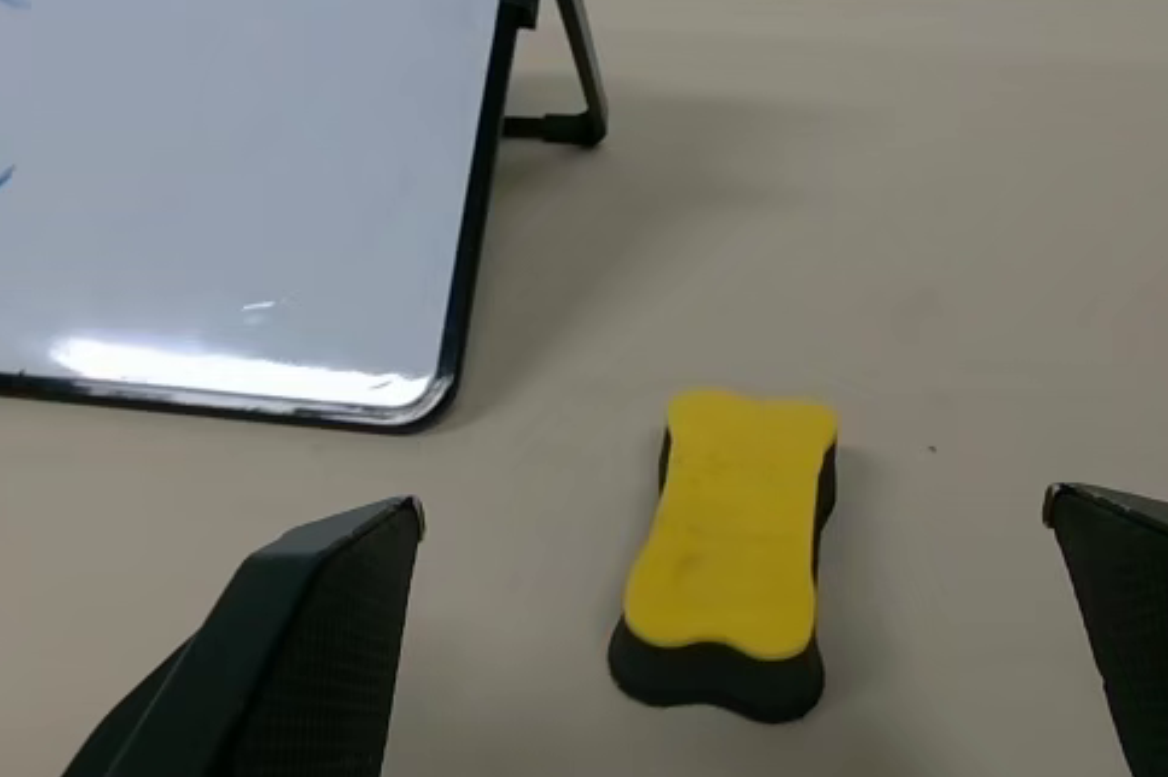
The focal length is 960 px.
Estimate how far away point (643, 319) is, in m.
0.246
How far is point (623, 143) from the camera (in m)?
0.325
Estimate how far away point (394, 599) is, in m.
0.096
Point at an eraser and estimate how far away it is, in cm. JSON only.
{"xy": [727, 546], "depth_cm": 16.6}
